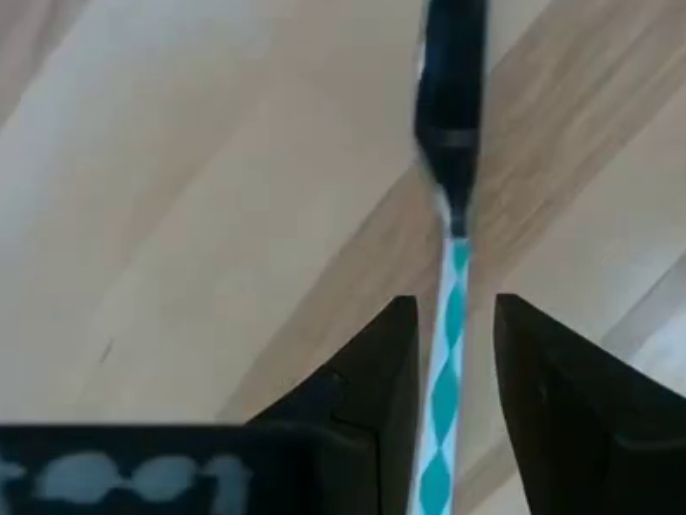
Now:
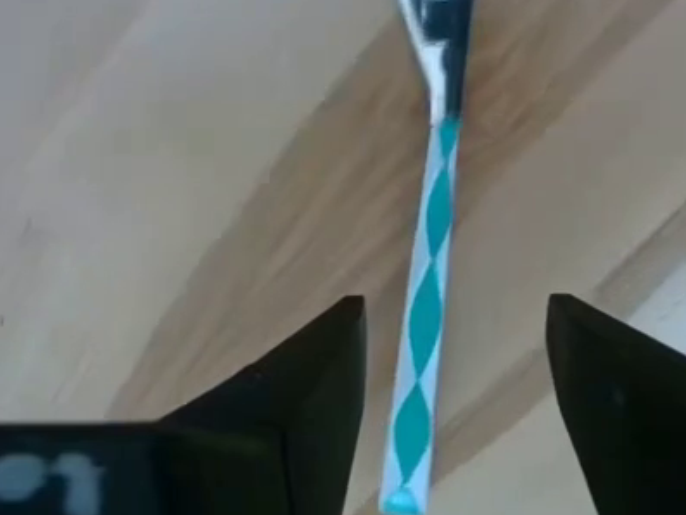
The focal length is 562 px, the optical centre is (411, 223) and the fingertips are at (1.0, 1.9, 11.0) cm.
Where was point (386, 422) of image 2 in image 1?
[413, 482]
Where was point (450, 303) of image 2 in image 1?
[465, 380]
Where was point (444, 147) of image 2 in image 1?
[457, 262]
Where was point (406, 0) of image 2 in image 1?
[420, 147]
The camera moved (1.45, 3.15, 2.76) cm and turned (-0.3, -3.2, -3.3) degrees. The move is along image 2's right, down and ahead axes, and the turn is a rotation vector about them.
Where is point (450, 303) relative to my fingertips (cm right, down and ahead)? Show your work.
Same point in image 1: (465, 380)
Lens distortion: small
Without the rotation = (465, 380) rotated by (0.3, 3.2, 3.3) degrees = (488, 382)
Shift in y = 382 - 303 = 79 px
Pixels from centre = 382 - 223 = 159 px
Depth = (focal length · move down - pixels from centre · move ahead) / shift = (562 · 3.15 - 159 · 2.76) / 79 = (1770.3 - 438.84) / 79 = 1331.46 / 79 = 16.9 cm
Right of the camera = (x - centre x) · depth / focal length = (450 - 411) · 16.9 / 562 = 1.2 cm
Down from the camera = (y - centre y) · depth / focal length = (303 - 223) · 16.9 / 562 = 2.4 cm
Offset = (right, down, depth) - fingertips = (1.2, 2.4, 16.9) - (1.0, 1.9, 11.0) = (0.2, 0.5, 5.9) cm
Would closing now pinch that exact spot? no
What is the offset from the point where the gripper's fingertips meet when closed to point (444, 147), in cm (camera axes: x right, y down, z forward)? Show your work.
Same point in image 1: (457, 262)
Lens distortion: small
Without the rotation = (457, 262) rotated by (0.3, 3.2, 3.3) degrees = (486, 263)
Shift in y = 263 - 147 = 116 px
Pixels from centre = 263 - 223 = 40 px
Depth = (focal length · move down - pixels from centre · move ahead) / shift = (562 · 3.15 - 40 · 2.76) / 116 = (1770.3 - 110.4) / 116 = 1659.9 / 116 = 14.3 cm
Right of the camera = (x - centre x) · depth / focal length = (444 - 411) · 14.3 / 562 = 0.8 cm
Down from the camera = (y - centre y) · depth / focal length = (147 - 223) · 14.3 / 562 = -1.9 cm
Offset = (right, down, depth) - fingertips = (0.8, -1.9, 14.3) - (1.0, 1.9, 11.0) = (-0.2, -3.8, 3.3) cm
Would closing now pinch that exact spot? no
